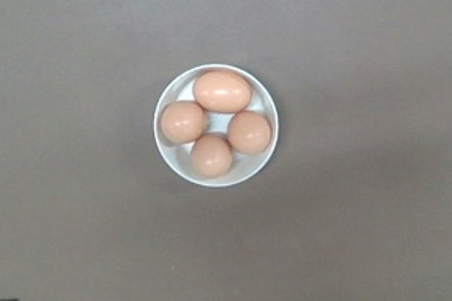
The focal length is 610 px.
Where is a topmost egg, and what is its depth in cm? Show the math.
Location: (220, 91)
Edges: (194, 91), (251, 91)
Size in the image = 251 − 194 = 57 px
Real size ≈ 5.5 cm
Distance from the camera = focal length × real size / size in the image = 610 × 5.5 / 57 = 58.9 cm
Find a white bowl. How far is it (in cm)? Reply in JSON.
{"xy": [175, 156], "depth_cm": 58.6}
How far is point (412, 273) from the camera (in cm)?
64.3
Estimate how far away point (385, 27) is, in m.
0.61
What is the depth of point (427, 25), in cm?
60.5
